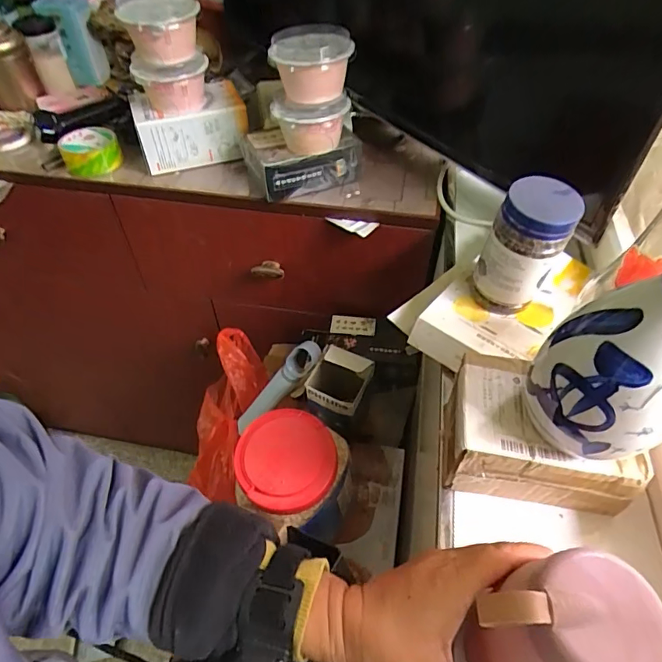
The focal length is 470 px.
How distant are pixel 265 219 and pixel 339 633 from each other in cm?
54.2

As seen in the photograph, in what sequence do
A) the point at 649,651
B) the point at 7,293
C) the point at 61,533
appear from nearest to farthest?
the point at 649,651, the point at 61,533, the point at 7,293

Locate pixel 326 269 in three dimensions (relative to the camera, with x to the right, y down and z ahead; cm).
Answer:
(-0.7, -9.5, 73.6)

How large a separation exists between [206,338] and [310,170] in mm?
433

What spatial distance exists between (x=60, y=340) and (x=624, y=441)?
3.494 feet

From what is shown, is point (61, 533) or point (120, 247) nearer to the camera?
point (61, 533)

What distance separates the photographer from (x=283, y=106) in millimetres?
625

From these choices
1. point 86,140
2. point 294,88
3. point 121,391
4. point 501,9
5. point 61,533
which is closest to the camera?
point 61,533

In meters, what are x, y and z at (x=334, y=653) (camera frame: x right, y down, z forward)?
(0.002, 0.193, 0.283)

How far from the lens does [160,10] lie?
60.5 centimetres

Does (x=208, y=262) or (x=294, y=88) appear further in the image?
(x=208, y=262)

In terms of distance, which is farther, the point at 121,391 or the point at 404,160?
the point at 121,391

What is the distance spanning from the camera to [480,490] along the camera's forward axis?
1.249ft

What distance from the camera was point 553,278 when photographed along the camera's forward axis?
1.692 ft

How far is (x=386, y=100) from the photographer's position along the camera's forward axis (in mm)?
746

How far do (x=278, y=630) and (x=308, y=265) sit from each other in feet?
1.757

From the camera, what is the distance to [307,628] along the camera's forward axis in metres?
0.285

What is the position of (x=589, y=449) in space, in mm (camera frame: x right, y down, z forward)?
(167, 77, 306)

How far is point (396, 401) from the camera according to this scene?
765 mm

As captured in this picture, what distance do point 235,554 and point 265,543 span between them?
34 millimetres

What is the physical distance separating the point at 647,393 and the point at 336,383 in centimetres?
39.7

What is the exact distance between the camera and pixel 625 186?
471mm

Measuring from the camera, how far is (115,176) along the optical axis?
2.328 feet
